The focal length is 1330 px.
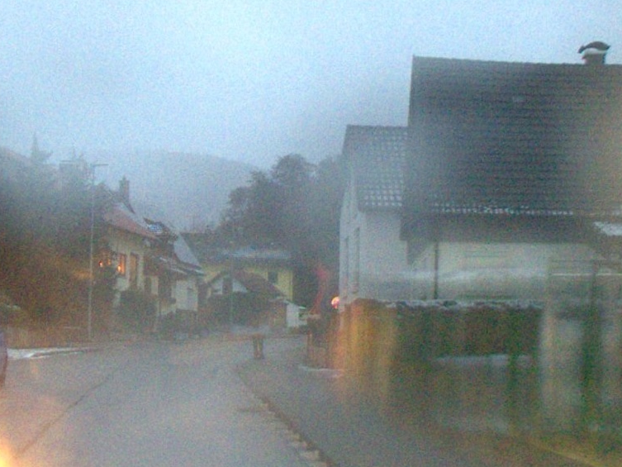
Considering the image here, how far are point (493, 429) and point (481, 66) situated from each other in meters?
28.3

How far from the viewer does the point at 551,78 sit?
42.7 meters

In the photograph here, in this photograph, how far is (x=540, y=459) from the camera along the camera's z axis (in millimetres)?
12317

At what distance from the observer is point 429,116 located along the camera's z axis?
4131cm

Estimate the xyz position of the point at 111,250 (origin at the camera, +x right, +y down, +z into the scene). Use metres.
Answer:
(-9.85, 0.79, 65.28)

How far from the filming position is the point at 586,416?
43.7ft

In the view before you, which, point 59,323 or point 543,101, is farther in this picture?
point 59,323

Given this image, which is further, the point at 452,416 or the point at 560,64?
the point at 560,64

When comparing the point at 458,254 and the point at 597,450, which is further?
the point at 458,254

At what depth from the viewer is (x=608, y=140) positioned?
40.7 m

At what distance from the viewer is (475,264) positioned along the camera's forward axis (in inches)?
1521

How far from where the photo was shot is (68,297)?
62.7m

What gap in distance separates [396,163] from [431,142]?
10315mm

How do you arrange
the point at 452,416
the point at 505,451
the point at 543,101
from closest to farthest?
the point at 505,451 < the point at 452,416 < the point at 543,101

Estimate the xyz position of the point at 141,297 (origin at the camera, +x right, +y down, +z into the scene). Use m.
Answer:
(-9.71, 3.52, 75.91)

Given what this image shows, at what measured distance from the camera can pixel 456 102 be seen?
137ft

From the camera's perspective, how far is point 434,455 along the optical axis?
12.8 meters

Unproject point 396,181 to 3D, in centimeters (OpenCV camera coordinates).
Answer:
(315, -183, 4965)

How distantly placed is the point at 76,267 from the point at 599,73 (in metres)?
29.6

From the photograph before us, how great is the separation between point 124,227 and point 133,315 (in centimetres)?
579

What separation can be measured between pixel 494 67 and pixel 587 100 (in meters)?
3.08

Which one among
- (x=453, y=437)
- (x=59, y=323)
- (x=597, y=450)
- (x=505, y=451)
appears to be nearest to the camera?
(x=597, y=450)

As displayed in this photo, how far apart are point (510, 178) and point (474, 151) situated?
1492 mm
